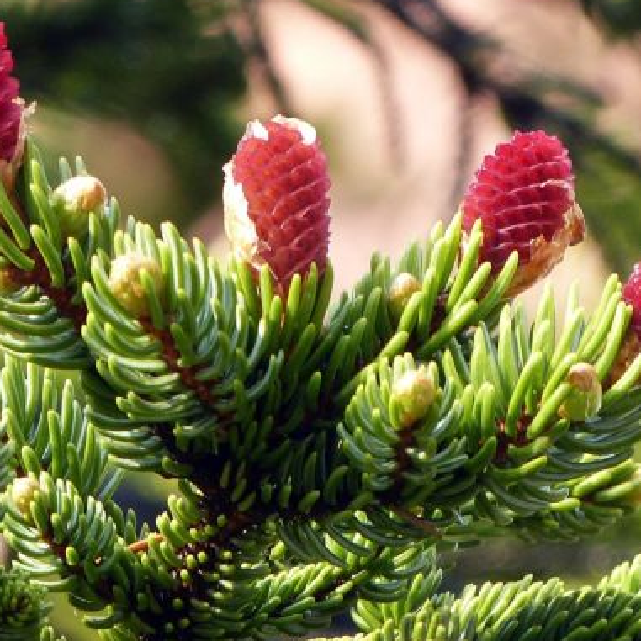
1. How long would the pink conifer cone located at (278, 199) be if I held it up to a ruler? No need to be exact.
Estimated 2 cm.
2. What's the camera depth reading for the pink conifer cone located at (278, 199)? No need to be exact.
Around 31 cm.
